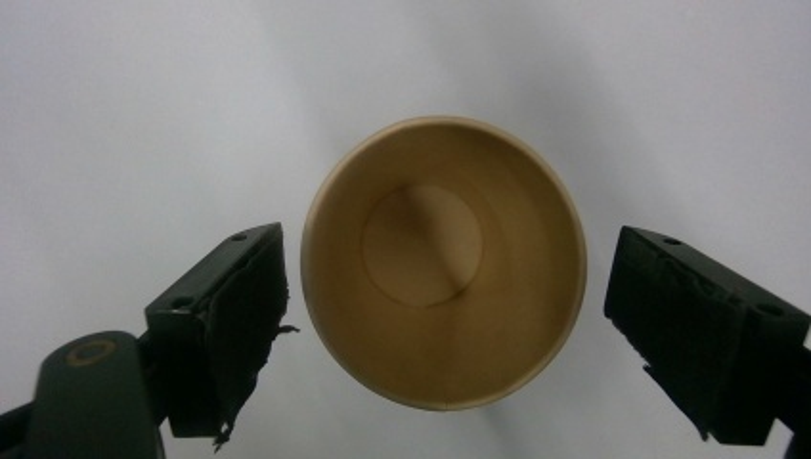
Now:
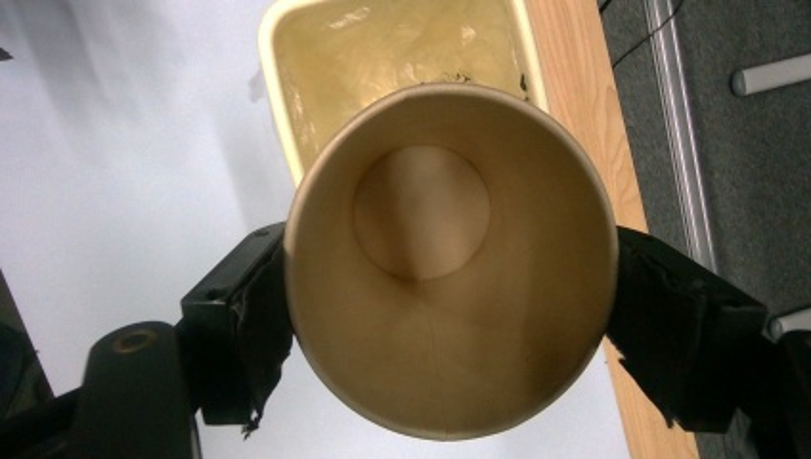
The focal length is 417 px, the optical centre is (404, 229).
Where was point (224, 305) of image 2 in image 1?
on the gripper
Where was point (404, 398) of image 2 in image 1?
moved
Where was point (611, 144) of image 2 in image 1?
out of view
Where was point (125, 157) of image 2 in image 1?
out of view
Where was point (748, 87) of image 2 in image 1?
out of view
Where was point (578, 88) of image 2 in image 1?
out of view
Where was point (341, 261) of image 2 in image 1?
moved
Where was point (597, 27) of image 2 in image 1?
out of view
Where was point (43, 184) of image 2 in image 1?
out of view
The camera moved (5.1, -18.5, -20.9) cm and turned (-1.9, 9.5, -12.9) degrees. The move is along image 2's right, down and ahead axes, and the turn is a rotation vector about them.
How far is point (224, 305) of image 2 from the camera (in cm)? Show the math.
Same point in image 1: it moves with the camera, so can't triangulate
Estimated depth: about 6.4 cm
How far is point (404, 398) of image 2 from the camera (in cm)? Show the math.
Same point in image 1: it moved, so can't triangulate
Estimated depth: about 9.3 cm
